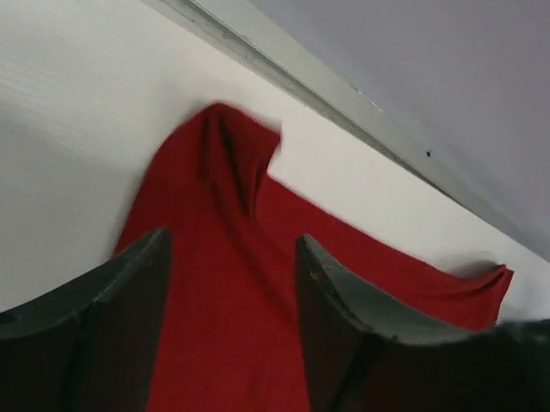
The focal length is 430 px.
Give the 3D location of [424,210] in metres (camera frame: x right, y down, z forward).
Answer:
(0.125, 0.004, 0.370)

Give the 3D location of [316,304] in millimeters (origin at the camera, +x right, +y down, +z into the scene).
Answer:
(9, 22, 97)

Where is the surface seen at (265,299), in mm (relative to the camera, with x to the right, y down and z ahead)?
(-6, 56, 259)

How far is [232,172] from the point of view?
0.226 m

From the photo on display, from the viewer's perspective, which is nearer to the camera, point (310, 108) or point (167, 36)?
point (167, 36)

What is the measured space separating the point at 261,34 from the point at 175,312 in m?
0.156

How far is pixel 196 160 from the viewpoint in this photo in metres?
0.211

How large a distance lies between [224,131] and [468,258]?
0.331m

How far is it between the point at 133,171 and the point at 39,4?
76 millimetres

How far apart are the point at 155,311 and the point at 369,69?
20.4cm

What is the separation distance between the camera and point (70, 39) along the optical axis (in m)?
0.163

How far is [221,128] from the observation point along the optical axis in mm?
217

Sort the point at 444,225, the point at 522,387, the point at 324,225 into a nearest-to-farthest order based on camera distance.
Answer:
the point at 522,387 < the point at 324,225 < the point at 444,225

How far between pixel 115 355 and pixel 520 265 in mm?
574

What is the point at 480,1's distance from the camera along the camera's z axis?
183mm

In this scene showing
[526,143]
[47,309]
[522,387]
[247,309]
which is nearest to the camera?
[522,387]

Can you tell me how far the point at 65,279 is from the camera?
178mm

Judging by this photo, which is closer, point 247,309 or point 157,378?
point 157,378

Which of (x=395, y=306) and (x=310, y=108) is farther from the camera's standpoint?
(x=310, y=108)

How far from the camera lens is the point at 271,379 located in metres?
0.277

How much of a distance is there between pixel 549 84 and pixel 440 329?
21.8 cm

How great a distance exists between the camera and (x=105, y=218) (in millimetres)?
185

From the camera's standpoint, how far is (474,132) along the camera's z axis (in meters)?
0.321
